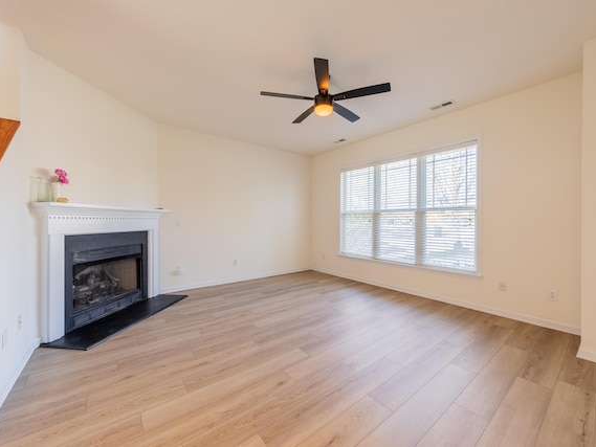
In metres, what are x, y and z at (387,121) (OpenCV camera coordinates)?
(1.36, -1.55, 3.76)

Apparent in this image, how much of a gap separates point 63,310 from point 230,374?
1916 millimetres

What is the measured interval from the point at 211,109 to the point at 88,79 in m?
1.28

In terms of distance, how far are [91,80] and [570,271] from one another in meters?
5.52

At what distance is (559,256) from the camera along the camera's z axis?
2.63m

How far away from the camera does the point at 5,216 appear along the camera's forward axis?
1.78 m

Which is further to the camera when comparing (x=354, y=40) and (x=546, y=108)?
(x=546, y=108)

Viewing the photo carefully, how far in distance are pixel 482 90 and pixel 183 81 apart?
133 inches

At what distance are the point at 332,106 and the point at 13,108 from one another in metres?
2.71

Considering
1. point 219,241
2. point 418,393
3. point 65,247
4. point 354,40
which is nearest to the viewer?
point 418,393

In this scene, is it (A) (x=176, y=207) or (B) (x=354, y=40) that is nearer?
(B) (x=354, y=40)

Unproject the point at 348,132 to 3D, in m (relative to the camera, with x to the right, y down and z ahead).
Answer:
(0.86, -1.55, 4.20)

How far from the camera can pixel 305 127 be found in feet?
12.9

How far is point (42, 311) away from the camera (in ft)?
7.68

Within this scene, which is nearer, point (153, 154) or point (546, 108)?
point (546, 108)

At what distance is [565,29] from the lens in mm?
1955

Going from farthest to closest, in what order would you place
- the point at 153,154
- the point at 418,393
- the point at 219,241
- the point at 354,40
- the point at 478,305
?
1. the point at 219,241
2. the point at 153,154
3. the point at 478,305
4. the point at 354,40
5. the point at 418,393

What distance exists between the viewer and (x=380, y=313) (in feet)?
10.1

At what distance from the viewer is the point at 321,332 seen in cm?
258

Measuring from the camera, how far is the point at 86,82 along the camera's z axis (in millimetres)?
2784

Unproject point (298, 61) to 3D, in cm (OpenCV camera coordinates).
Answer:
(0, -153, 234)

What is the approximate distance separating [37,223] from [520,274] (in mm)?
5093

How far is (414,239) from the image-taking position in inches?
153
